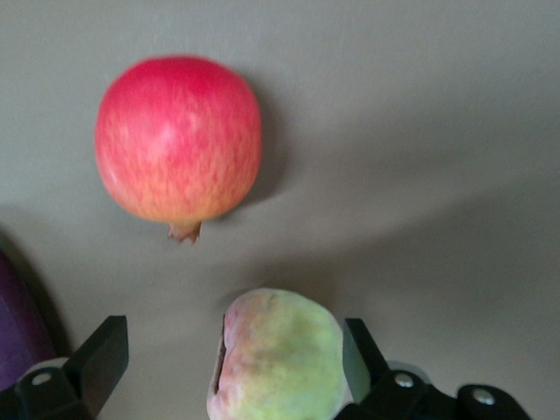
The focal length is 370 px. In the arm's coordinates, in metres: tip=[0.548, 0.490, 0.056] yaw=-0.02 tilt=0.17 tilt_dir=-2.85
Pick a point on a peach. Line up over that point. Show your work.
Peach: at (284, 358)
Spot straight below the gripper: (244, 314)
Offset right in the image ≈ 0.021 m
Offset up in the image ≈ -0.011 m
Image right, in the arm's axes = (cos(yaw), sin(yaw)) = (cos(-0.02), sin(-0.02)) = (1.000, -0.020)
Image up, in the arm's axes = (-sin(yaw), cos(yaw)) = (0.020, 1.000)
Move = offset right × image right + offset up × image up = 0.021 × (1.000, -0.020) + (-0.011) × (0.020, 1.000) = (0.021, -0.011) m
Goal = tip + move = (0.548, 0.490) + (0.021, -0.011) = (0.569, 0.479) m
Distance to move = √(0.021² + (-0.011)²) = 0.024 m
Lined up before moving (within 0.02 m)? 0.024 ≥ 0.02, so no
